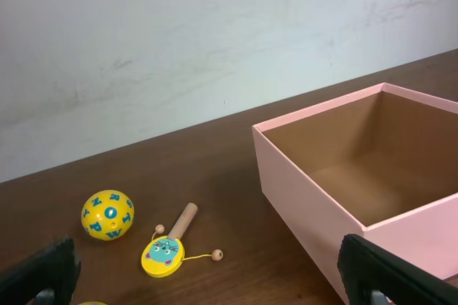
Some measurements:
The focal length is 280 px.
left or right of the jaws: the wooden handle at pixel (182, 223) Left.
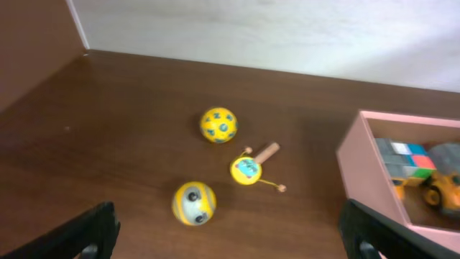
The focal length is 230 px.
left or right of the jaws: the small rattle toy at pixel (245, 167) Right.
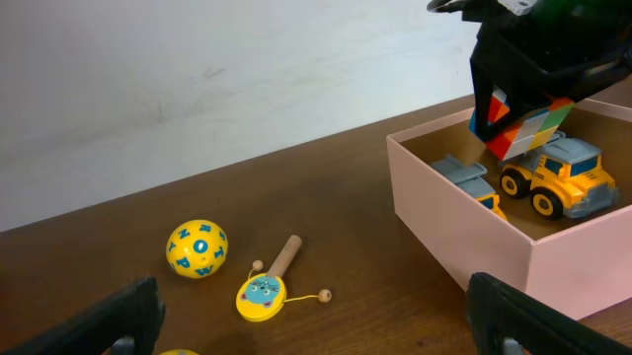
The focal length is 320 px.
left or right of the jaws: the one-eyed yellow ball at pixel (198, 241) Left.
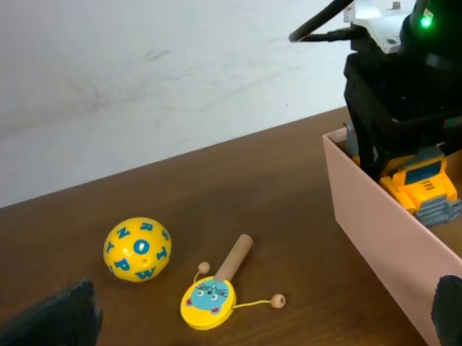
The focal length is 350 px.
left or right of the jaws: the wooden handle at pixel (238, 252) Left.
